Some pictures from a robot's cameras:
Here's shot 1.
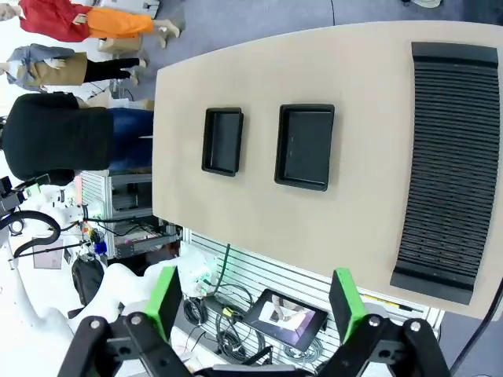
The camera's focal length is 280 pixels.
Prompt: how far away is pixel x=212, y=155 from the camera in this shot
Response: 85.1 centimetres

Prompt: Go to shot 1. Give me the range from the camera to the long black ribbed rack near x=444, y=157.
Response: 43.4 centimetres

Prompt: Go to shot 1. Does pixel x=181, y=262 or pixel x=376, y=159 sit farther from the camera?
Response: Pixel x=181, y=262

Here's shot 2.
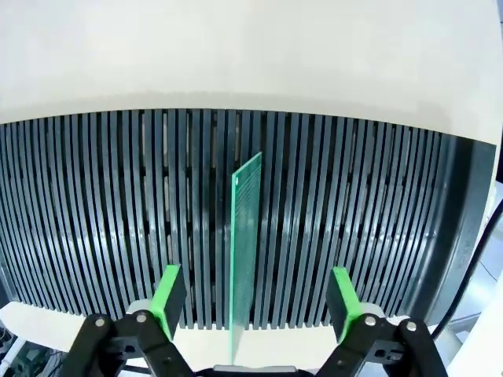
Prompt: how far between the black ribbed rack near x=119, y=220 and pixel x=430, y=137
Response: 24.4 centimetres

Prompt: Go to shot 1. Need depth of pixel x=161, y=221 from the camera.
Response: 260.8 centimetres

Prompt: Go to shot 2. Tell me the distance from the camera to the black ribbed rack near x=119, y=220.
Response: 18.8 centimetres

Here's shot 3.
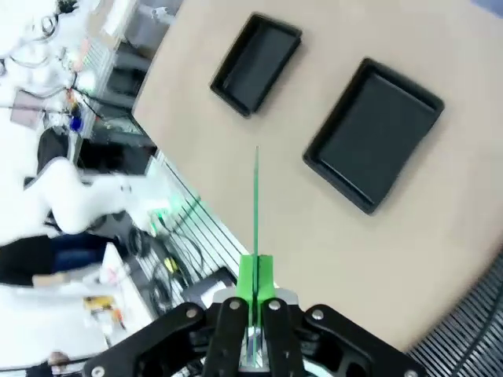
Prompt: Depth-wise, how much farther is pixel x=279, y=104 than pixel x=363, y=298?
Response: 9.8 centimetres

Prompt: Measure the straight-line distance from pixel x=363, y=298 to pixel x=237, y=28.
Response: 59.0 centimetres

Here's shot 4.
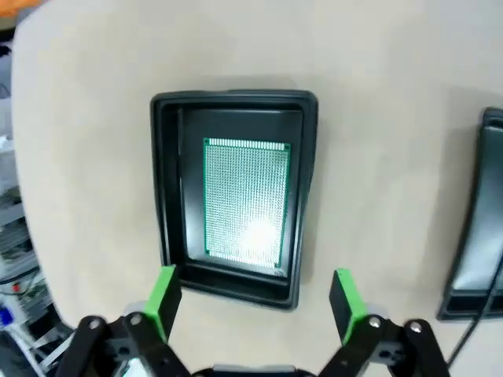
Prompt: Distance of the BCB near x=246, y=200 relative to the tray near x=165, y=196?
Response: 7.4 centimetres

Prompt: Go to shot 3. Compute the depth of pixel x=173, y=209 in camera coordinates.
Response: 89.8 centimetres

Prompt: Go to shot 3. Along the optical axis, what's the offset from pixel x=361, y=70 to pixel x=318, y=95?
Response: 7.7 centimetres

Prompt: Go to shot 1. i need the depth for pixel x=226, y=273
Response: 107.7 centimetres

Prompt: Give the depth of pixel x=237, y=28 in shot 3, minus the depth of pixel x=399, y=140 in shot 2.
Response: 36.6 centimetres

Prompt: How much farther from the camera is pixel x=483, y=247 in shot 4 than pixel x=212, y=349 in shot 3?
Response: 11.4 centimetres

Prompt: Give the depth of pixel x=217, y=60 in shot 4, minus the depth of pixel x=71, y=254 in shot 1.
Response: -214.5 centimetres

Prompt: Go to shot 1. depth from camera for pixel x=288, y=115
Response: 66.1 centimetres

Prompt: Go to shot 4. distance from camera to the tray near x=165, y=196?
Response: 25.0 centimetres

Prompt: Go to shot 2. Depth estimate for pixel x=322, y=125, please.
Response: 18.1 centimetres

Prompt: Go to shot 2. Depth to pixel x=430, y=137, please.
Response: 18.4 centimetres

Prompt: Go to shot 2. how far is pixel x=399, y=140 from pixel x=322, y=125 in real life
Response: 6.1 centimetres

